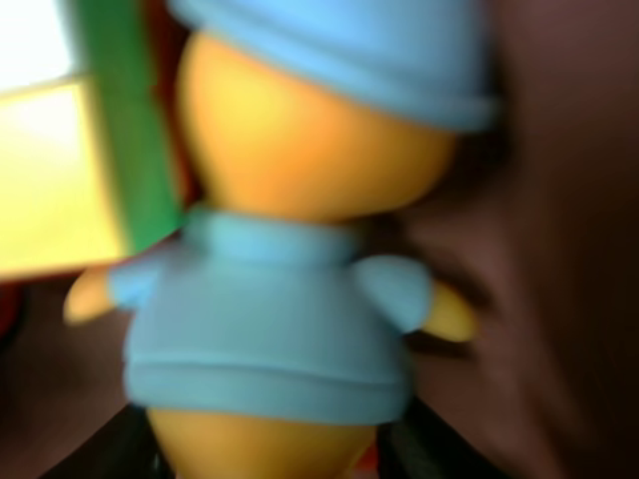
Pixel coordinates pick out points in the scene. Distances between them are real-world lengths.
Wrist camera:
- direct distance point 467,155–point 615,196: 36 mm
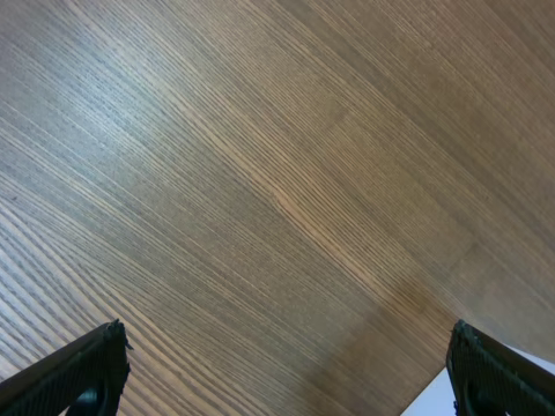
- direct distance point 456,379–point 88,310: 245 mm
